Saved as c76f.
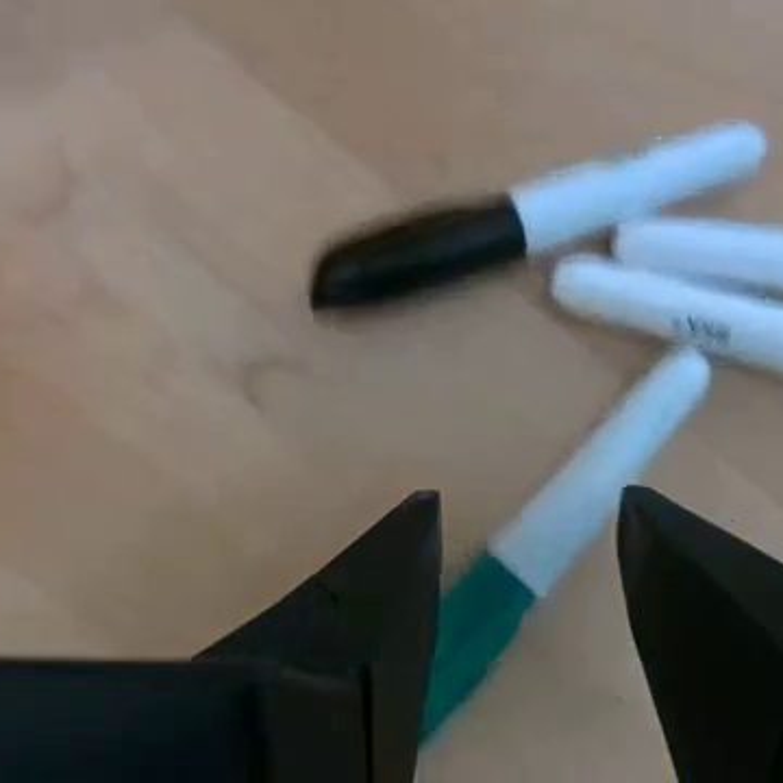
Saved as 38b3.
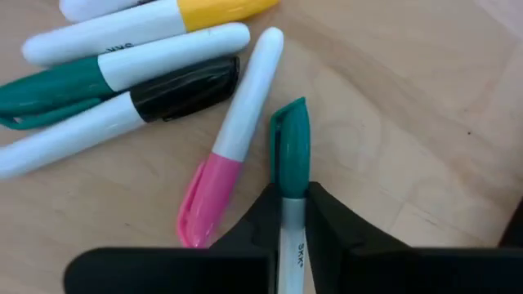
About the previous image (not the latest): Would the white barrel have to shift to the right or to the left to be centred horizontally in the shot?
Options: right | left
left
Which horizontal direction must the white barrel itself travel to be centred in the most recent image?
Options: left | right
right
